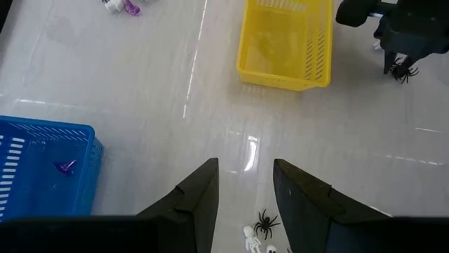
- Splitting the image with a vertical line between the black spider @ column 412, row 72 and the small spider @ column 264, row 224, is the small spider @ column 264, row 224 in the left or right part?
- left
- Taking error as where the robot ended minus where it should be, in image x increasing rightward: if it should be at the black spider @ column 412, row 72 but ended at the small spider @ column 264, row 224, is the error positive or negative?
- negative
